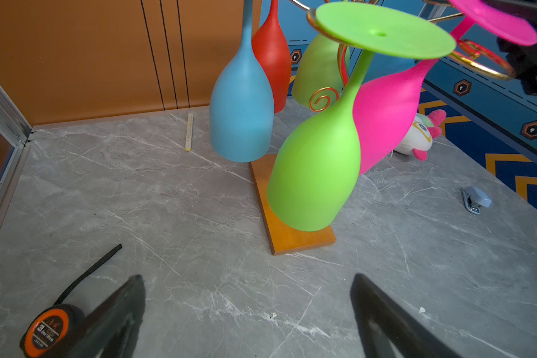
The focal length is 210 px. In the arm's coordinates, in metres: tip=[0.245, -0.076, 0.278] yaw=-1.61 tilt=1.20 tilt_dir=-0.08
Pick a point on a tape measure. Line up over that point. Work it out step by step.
Tape measure: at (60, 317)
Where the gripper would land: (226, 344)
Offset right in the picture ≈ -0.209 m
Offset up in the picture ≈ 0.023 m
Picture right, in the arm's axes = (cos(yaw), sin(yaw)) = (cos(-1.61), sin(-1.61)) = (-0.039, -0.999)
Picture up, in the arm's axes = (-sin(yaw), cos(yaw)) = (0.999, -0.039)
Move = offset right · picture right + offset up · picture up = -0.209 · (-0.039, -0.999) + 0.023 · (0.999, -0.039) = (0.031, 0.208) m
Target = tip + move = (0.245, -0.076) + (0.031, 0.208) = (0.276, 0.132) m
Distance to move = √(0.031² + 0.208²) = 0.210 m
Lined up before moving (within 0.02 m)? 0.210 ≥ 0.02, so no
